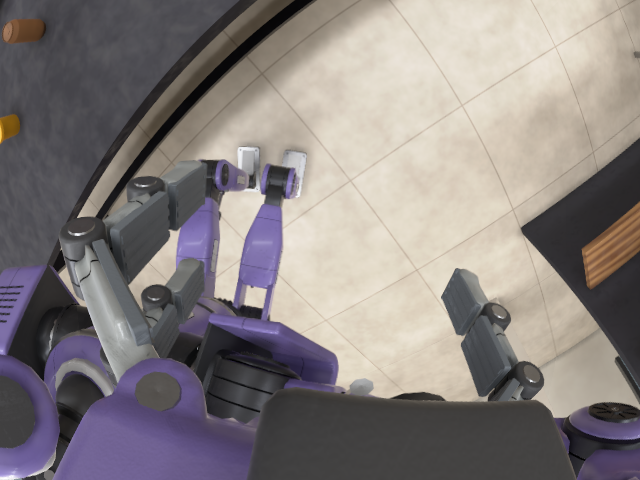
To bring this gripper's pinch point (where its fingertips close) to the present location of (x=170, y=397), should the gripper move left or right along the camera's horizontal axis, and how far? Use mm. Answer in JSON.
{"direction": "left", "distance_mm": 28}

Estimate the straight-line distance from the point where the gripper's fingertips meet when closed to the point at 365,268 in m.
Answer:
1.459

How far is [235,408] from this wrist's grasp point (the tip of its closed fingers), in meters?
0.210

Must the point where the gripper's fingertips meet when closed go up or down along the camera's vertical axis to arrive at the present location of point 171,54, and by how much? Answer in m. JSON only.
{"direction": "up", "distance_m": 0.327}

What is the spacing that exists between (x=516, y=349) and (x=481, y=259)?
519mm

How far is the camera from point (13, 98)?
443 millimetres

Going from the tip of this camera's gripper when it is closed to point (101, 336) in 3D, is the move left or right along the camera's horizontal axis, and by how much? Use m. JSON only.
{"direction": "left", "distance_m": 0.050}

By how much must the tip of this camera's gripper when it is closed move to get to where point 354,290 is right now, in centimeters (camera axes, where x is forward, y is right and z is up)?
(150.9, 18.0, -26.2)

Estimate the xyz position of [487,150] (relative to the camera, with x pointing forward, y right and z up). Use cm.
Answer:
(124.3, 75.8, 40.5)

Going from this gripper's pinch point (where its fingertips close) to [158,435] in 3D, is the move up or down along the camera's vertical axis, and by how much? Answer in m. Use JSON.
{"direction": "down", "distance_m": 0.017}

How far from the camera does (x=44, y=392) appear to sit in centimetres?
12.3

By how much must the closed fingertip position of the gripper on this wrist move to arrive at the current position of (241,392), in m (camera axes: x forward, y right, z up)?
(0.121, -0.082, -0.139)

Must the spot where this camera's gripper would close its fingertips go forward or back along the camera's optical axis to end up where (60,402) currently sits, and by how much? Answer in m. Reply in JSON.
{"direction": "forward", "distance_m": 0.061}

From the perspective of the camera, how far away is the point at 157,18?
39.5cm

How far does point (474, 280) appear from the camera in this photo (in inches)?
5.61

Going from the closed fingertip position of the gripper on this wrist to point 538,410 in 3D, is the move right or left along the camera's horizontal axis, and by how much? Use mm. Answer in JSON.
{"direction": "right", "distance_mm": 18}

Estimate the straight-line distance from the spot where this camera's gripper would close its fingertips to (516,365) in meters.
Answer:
0.098

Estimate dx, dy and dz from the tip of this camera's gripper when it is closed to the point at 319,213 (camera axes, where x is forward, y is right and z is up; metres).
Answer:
(1.295, -0.008, 0.132)

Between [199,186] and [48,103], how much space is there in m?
0.695

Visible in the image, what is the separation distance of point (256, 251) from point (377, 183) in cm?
75.5
